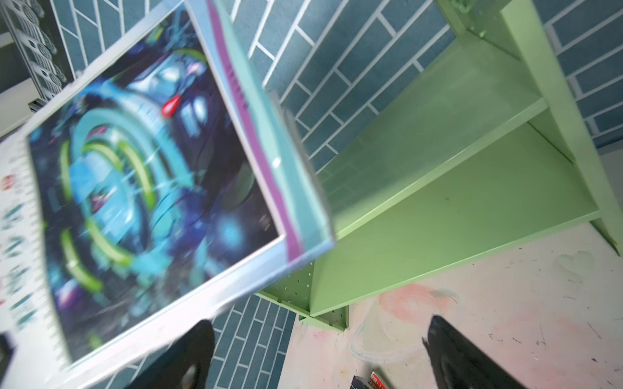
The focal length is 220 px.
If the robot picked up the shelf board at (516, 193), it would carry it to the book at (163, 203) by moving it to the left in the frame.
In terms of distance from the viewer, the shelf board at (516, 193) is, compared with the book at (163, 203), farther.
